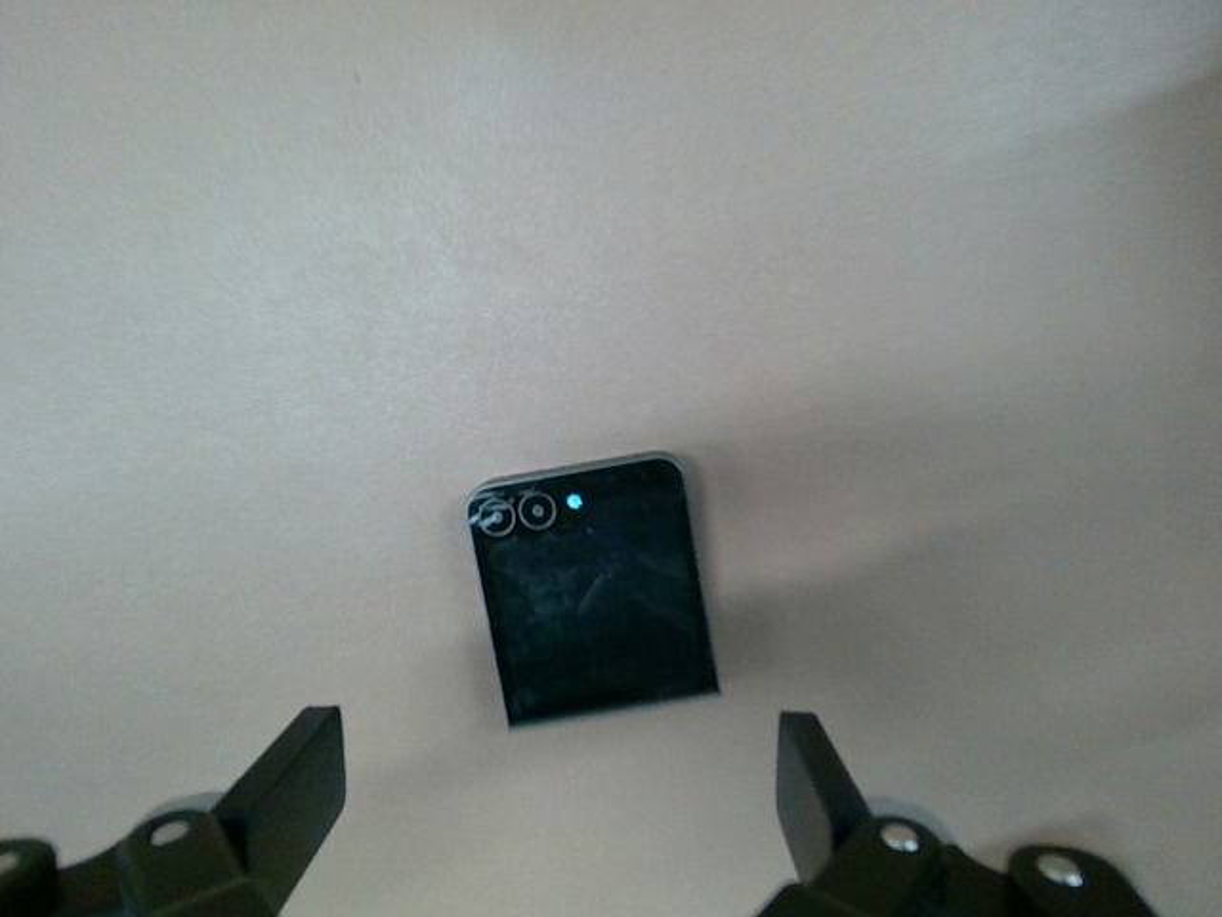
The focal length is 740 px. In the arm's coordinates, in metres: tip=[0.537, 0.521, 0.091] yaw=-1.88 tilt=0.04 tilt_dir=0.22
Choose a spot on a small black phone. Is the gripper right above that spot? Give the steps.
Small black phone: at (583, 545)
Spot straight below the gripper: (585, 622)
Gap right in the image ≈ 0.000 m
Gap up in the image ≈ 0.026 m
Image right, in the arm's axes = (cos(yaw), sin(yaw)) = (cos(-1.88), sin(-1.88)) = (-0.304, -0.953)
Image up, in the arm's axes = (-sin(yaw), cos(yaw)) = (0.953, -0.304)
Move = gap right × image right + gap up × image up = 0.000 × (-0.304, -0.953) + 0.026 × (0.953, -0.304) = (0.025, -0.008) m
New position = tip + move = (0.537, 0.521) + (0.025, -0.008) = (0.562, 0.513) m
Distance to move = √(0.025² + (-0.008)²) = 0.026 m
Lined up (within 0.02 m)? 0.026 ≥ 0.02, so no
